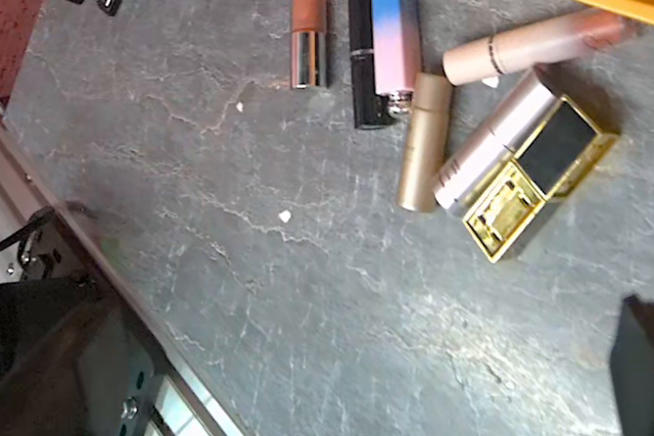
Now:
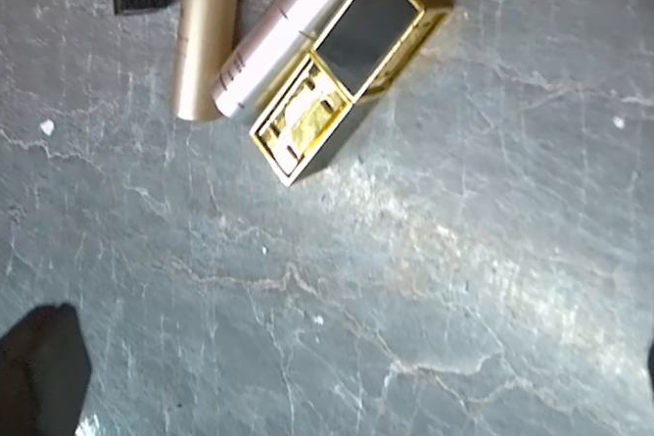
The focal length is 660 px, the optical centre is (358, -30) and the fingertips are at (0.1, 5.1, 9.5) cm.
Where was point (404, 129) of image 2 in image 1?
[582, 228]
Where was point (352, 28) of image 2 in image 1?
[544, 146]
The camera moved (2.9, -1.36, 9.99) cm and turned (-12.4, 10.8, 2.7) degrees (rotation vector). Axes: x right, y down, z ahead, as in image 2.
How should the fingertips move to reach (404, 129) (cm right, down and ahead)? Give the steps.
Match in image 1: (582, 228)
Lens distortion: small, but non-square pixels can throw off triangulation
Depth: about 22.4 cm
Right of the camera: about 1.6 cm
Down from the camera: about 5.0 cm
Offset = (right, down, depth) - fingertips = (1.6, 5.0, 22.4) - (0.1, 5.1, 9.5) = (1.5, -0.1, 12.9) cm
Between the fingers? no
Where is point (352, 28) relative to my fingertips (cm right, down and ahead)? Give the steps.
Match in image 1: (544, 146)
Lens distortion: small
Corrected for the turn = (544, 146) rotated by (12.4, -10.8, -2.7) degrees = (415, -10)
Shift in x = 415 - 352 = 63 px
Pixels from centre = 415 - 358 = 57 px
Depth = (focal length * move right - pixels from centre * move ahead) / shift = (660 * 2.9 - 57 * 9.99) / 63 = (1914 - 569.43) / 63 = 1344.57 / 63 = 21.3 cm
Right of the camera: about -0.2 cm
Down from the camera: about 1.7 cm
Offset = (right, down, depth) - fingertips = (-0.2, 1.7, 21.3) - (0.1, 5.1, 9.5) = (-0.3, -3.4, 11.8) cm
Between the fingers? no
